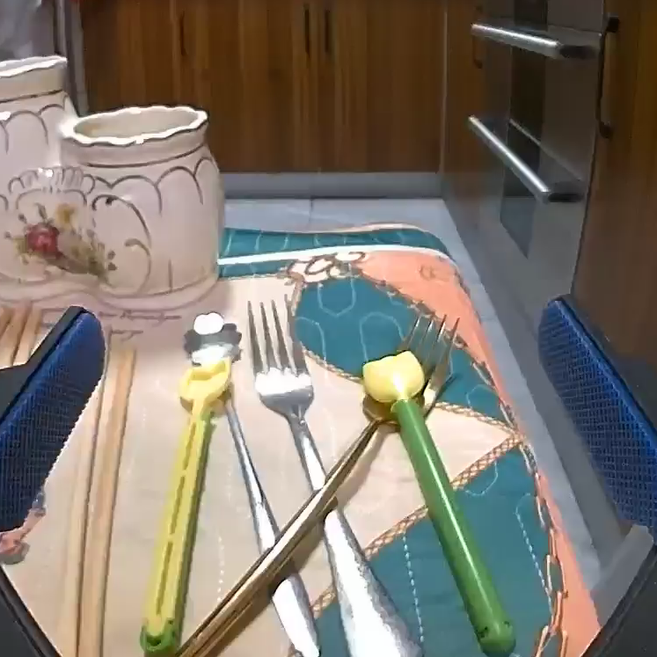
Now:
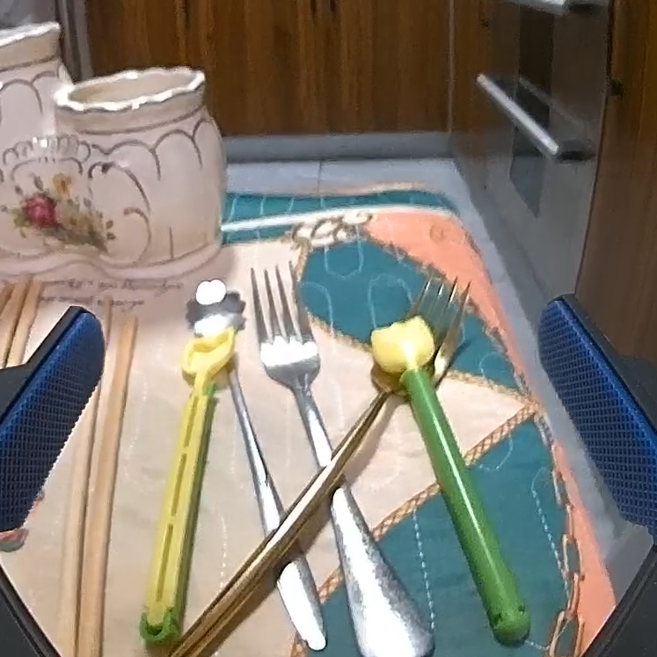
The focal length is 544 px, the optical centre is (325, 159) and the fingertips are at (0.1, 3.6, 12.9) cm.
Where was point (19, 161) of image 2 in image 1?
[24, 190]
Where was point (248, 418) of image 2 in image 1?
[244, 444]
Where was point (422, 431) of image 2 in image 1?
[412, 458]
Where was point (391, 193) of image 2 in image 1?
[383, 233]
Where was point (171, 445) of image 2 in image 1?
[169, 468]
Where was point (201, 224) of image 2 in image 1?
[200, 258]
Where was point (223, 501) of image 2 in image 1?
[220, 523]
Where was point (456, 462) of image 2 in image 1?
[445, 486]
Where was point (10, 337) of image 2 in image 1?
[10, 359]
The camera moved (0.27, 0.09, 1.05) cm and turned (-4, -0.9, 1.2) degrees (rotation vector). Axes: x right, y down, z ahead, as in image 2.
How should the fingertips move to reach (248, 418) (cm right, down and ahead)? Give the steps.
In image 1: (244, 444)
Lens distortion: too large to triangulate
Estimated depth ≈ 18.3 cm
Right of the camera ≈ -2.9 cm
Down from the camera ≈ 9.6 cm
From the fingertips = (right, down, depth) - fingertips = (-2.9, 9.6, 18.3) - (0.1, 3.6, 12.9) = (-3.0, 6.0, 5.4) cm
If I closed now, would that point be between the fingertips? no
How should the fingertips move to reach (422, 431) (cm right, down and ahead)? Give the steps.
In image 1: (412, 458)
Lens distortion: too large to triangulate
Estimated depth ≈ 16.8 cm
Right of the camera ≈ 3.3 cm
Down from the camera ≈ 9.4 cm
From the fingertips = (right, down, depth) - fingertips = (3.3, 9.4, 16.8) - (0.1, 3.6, 12.9) = (3.2, 5.8, 3.9) cm
If I closed now, would that point be between the fingertips? no
